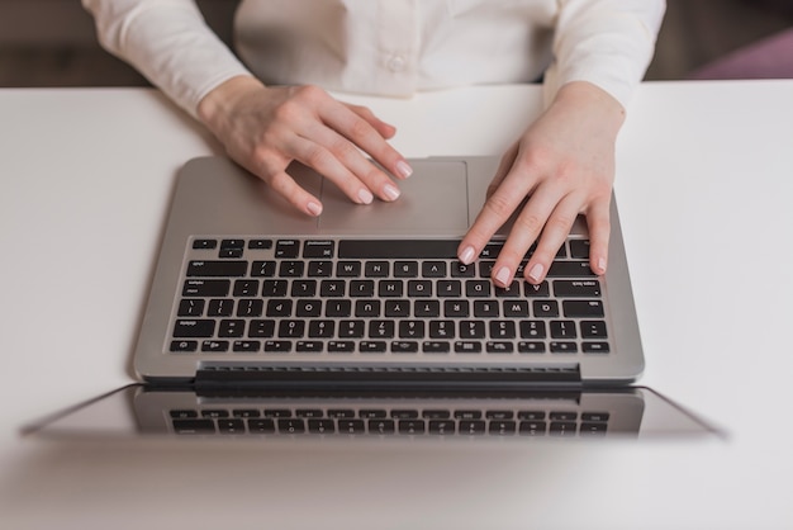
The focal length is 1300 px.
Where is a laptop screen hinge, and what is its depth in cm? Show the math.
Position in the image: (381, 377)
Edges: (195, 381), (579, 377)
Size in pixels = √((579 − 195)² + (381 − 377)²) = 384 px
True size ≈ 22.8 cm
Distance from the camera = focal length × true size ÷ size in pixels = 1300 × 22.8 ÷ 384 = 77.2 cm
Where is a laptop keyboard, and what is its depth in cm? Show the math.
Position in the image: (379, 302)
Edges: (181, 294), (603, 310)
Size in pixels = √((603 − 181)² + (310 − 294)²) = 422 px
True size ≈ 26.1 cm
Distance from the camera = focal length × true size ÷ size in pixels = 1300 × 26.1 ÷ 422 = 80.4 cm
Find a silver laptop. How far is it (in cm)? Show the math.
Position in the image: (373, 325)
Edges: (150, 315), (717, 431)
Size in pixels = √((717 − 150)² + (431 − 315)²) = 579 px
True size ≈ 35.1 cm
Distance from the camera = focal length × true size ÷ size in pixels = 1300 × 35.1 ÷ 579 = 78.8 cm
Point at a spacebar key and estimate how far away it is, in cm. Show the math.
Position in the image: (398, 249)
Edges: (338, 249), (456, 249)
Size in pixels = 456 − 338 = 118 px
True size ≈ 7.5 cm
Distance from the camera = focal length × true size ÷ size in pixels = 1300 × 7.5 ÷ 118 = 82.6 cm
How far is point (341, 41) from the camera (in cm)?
98.9
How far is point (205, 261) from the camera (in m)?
0.834
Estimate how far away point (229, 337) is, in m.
0.789
